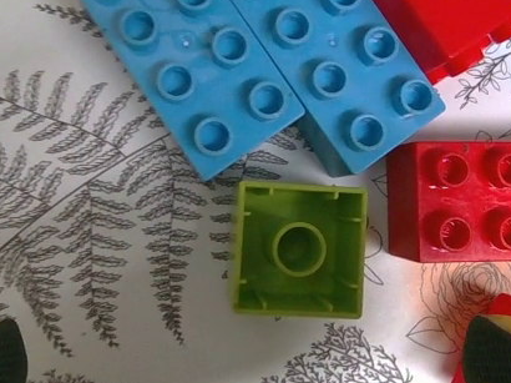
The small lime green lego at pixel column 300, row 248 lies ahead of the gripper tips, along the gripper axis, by 3.8 cm.
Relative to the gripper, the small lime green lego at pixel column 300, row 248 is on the right.
